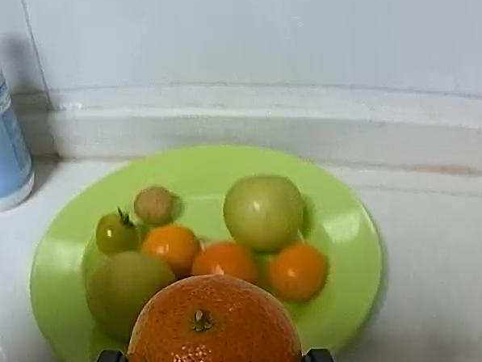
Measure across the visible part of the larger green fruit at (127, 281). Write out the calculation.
True size ≈ 4.7 cm
Edge pixels: (95, 323), (149, 254)
Apparent size = √((149 − 95)² + (323 − 254)²) = 88 px
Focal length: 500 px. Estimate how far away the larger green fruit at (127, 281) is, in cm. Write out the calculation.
Distance from the camera = focal length × true size ÷ apparent size = 500 × 4.7 ÷ 88 = 26.7 cm
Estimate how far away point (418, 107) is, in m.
0.355
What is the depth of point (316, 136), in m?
0.378
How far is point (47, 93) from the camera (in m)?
0.412
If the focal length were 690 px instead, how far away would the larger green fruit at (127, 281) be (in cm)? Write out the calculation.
Distance from the camera = focal length × true size ÷ apparent size = 690 × 4.7 ÷ 88 = 36.9 cm
